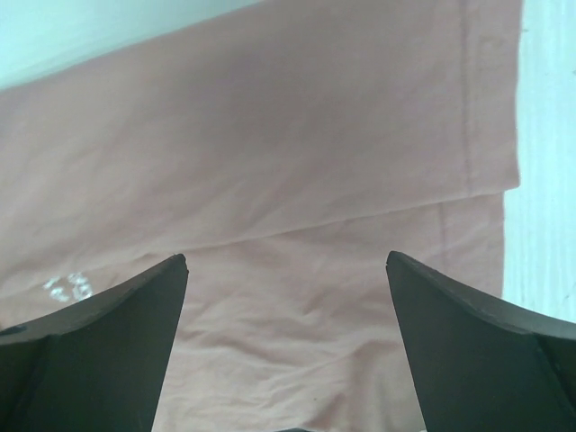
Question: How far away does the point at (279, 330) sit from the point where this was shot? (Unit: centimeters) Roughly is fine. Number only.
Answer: 27

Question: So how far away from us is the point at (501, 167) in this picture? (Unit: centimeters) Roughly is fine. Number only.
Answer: 20

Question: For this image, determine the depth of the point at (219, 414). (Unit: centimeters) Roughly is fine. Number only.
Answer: 32

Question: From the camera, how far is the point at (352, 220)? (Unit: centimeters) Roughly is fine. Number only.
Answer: 22

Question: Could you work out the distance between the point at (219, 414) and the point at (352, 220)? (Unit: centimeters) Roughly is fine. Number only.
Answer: 24

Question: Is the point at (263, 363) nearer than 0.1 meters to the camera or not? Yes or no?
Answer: no

